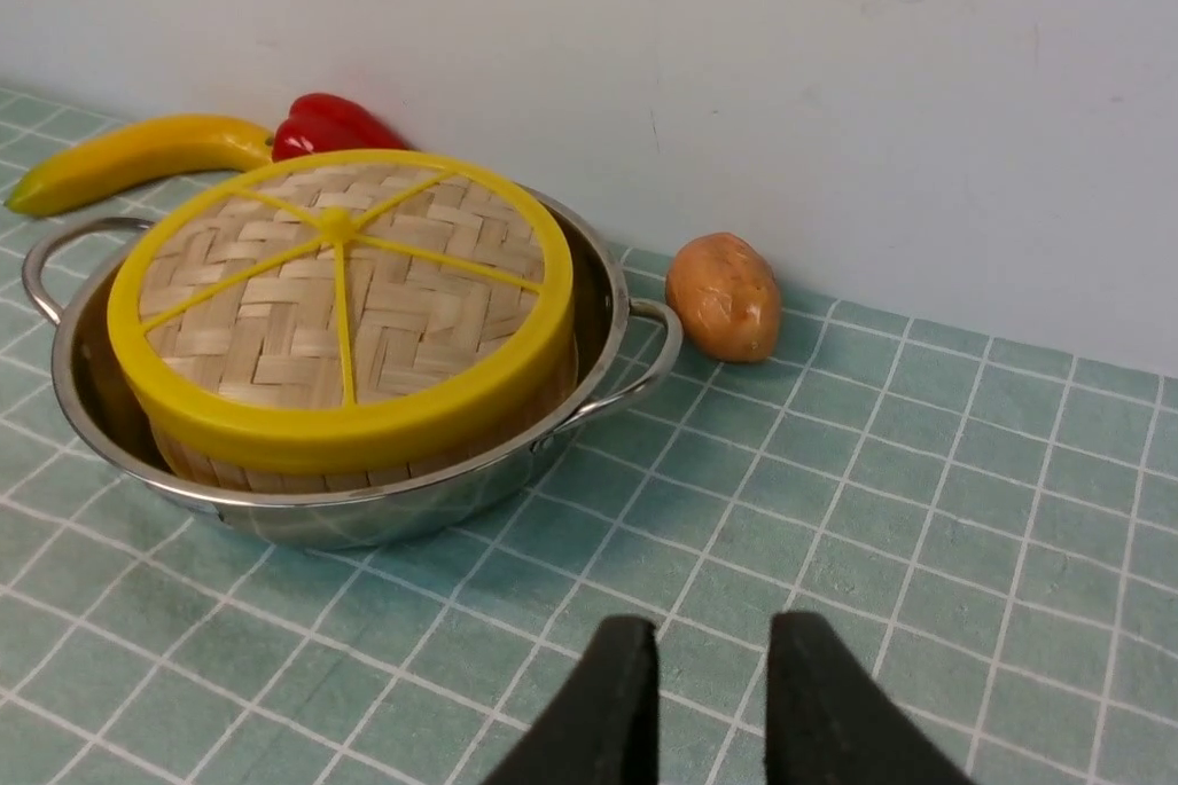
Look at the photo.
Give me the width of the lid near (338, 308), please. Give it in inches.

Probably around 8.5 inches.

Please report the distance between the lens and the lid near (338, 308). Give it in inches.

It's 19.3 inches away.

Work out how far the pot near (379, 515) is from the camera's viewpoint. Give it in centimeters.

Somewhere near 46.0 centimeters.

